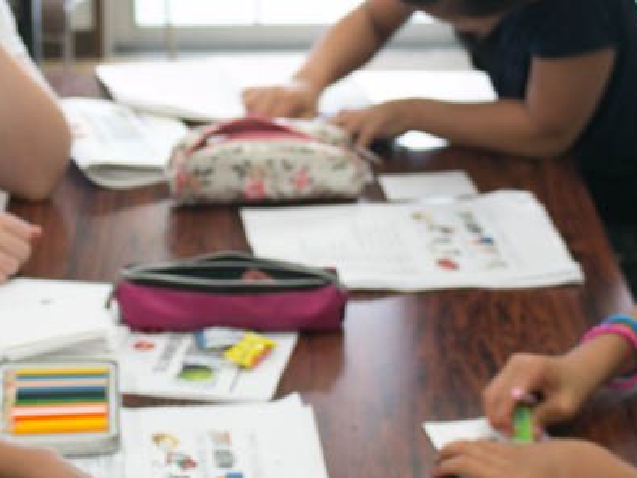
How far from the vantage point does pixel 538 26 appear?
2.11 metres

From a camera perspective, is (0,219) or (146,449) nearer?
(146,449)

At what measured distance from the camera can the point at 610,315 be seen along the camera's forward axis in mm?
1609

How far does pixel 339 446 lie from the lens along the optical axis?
4.38 feet

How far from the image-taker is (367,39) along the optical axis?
7.94ft

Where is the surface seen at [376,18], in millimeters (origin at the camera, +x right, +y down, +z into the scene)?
(97, -367, 2438)

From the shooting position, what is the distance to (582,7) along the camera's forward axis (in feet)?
6.85

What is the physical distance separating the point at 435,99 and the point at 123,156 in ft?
1.52

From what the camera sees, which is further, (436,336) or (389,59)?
(389,59)

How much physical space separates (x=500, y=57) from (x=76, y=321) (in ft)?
3.22

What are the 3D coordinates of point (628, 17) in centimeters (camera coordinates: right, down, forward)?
(45, -33, 217)

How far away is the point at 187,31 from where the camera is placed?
15.8 ft

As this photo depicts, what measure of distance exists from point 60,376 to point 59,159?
59 centimetres

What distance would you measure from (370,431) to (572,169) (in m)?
0.81

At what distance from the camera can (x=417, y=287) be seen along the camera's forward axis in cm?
165

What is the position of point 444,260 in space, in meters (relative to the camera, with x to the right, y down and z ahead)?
(0.15, 0.02, 1.72)

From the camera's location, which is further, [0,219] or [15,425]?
[0,219]

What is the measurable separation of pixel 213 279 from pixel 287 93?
2.29ft

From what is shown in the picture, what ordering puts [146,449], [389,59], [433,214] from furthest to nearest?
[389,59] → [433,214] → [146,449]

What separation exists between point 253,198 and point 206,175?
0.07 m

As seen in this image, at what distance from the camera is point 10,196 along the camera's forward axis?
1.91 m

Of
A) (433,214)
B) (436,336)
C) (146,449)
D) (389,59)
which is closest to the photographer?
(146,449)

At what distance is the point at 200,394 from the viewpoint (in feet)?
4.62
